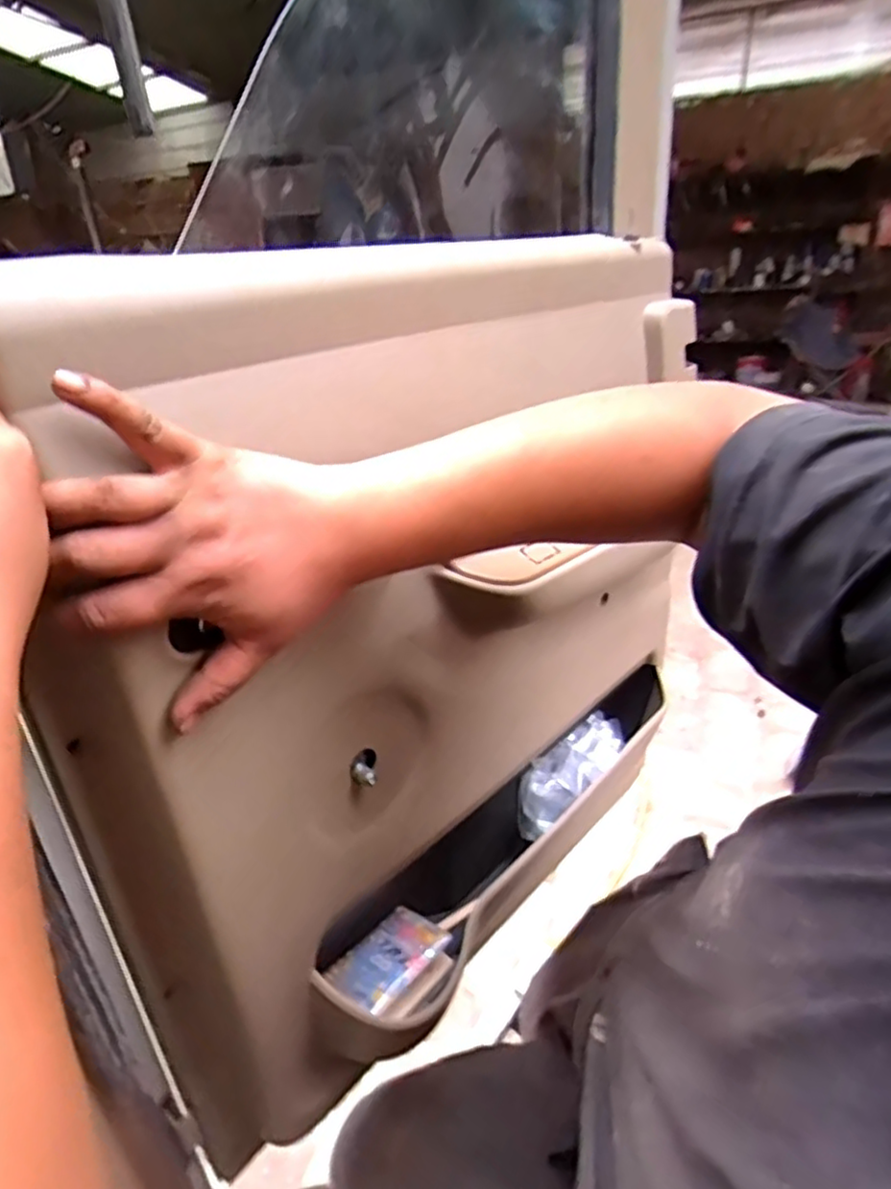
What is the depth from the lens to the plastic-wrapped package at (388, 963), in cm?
58.2
